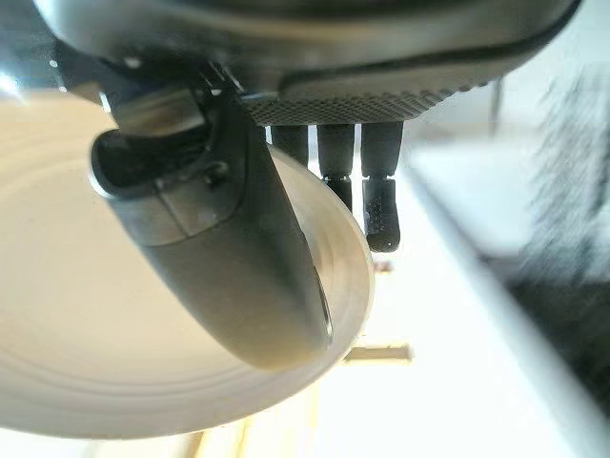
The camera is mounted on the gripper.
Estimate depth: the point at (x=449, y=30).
Approximately 4.4 cm.
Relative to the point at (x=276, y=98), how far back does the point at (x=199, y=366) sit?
Approximately 11.0 cm.
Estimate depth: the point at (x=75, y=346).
Approximately 15.2 cm.
